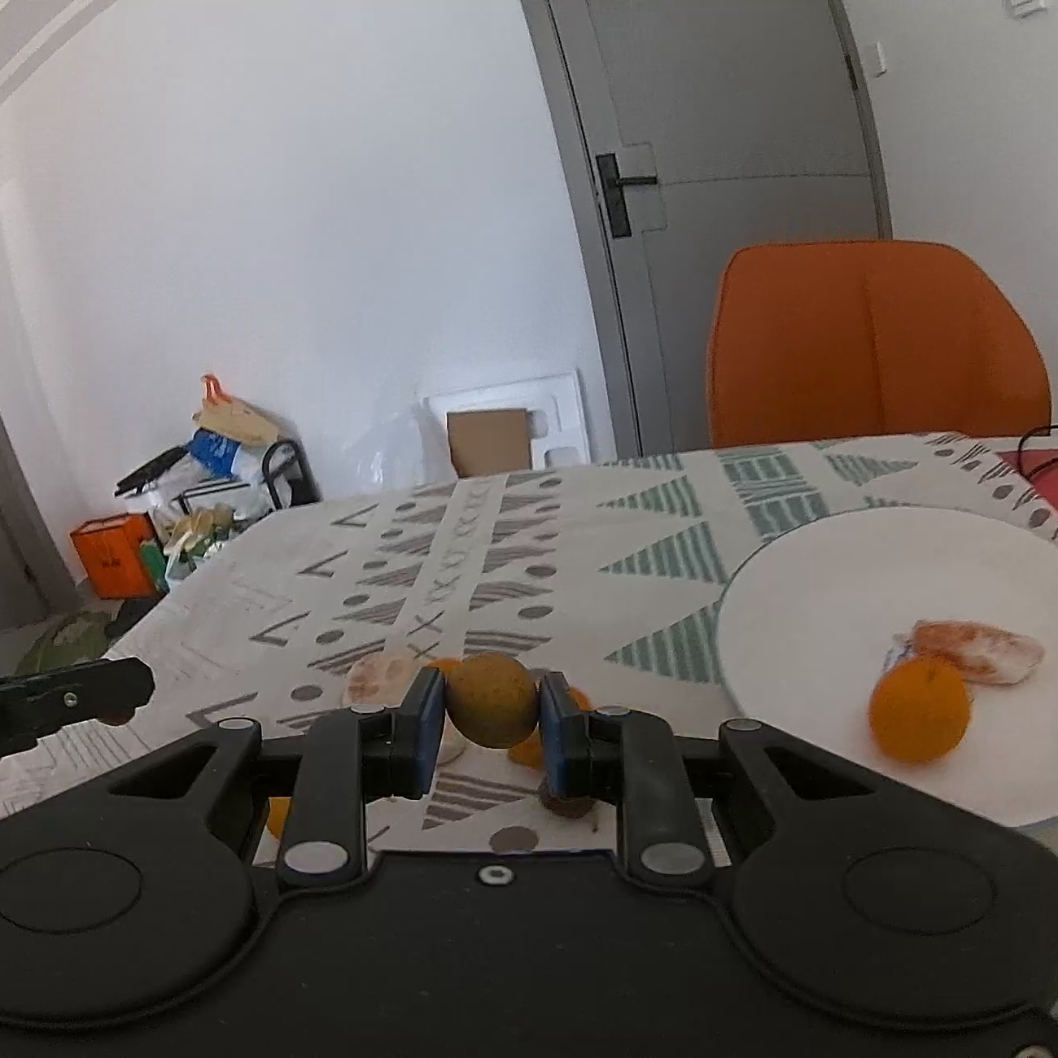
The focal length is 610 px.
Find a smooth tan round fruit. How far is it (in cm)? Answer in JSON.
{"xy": [489, 688], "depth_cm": 12.1}
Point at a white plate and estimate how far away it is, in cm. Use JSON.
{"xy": [810, 618], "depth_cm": 25.4}
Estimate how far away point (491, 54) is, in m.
1.232
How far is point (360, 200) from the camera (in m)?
1.501
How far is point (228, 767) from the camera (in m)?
0.075
